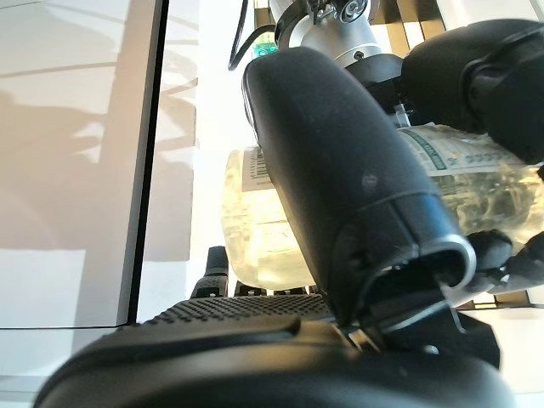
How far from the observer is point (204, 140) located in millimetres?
242

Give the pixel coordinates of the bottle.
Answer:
(260, 230)

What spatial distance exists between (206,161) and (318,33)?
0.13m

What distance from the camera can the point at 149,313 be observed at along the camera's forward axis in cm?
20.2

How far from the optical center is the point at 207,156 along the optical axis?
237 millimetres

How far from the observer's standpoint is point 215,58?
0.874 feet

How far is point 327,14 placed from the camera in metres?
0.15

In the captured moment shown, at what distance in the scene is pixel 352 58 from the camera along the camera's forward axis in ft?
0.52

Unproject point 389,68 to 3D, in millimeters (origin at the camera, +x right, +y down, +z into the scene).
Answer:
(71, -77, 153)

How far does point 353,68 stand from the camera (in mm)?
156

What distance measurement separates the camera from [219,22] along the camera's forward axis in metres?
0.28

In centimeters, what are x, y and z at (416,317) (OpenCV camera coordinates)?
(2.6, 2.1, 4.6)
